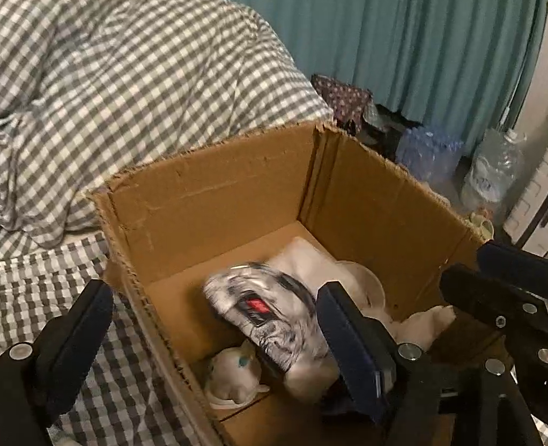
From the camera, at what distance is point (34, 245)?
1.079ft

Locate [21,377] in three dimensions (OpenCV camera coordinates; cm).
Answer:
(-6.2, 4.2, 6.0)

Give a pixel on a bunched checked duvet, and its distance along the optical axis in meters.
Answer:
[38,87], 0.272 meters

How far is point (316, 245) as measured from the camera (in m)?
0.390

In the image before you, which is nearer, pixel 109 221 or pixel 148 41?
pixel 109 221

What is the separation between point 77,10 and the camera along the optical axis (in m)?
0.276

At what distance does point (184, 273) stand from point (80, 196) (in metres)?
0.141

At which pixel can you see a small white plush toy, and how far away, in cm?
(234,372), 22.1 cm

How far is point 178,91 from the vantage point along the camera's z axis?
0.341 metres

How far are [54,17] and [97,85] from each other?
10.3cm

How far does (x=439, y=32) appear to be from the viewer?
1611 millimetres

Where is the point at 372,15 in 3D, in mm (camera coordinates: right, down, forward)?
(635, -1180, 1608)

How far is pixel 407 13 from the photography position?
1.661 m

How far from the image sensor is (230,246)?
1.181 ft

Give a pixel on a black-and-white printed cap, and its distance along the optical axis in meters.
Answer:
(269, 314), 0.232 meters

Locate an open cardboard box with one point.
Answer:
(204,184)

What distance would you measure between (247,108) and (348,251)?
0.217 metres

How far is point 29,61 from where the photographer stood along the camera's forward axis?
0.251 metres

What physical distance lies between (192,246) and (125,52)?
9.17 inches

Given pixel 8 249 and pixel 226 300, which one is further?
pixel 8 249

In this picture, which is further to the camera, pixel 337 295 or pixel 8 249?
pixel 8 249
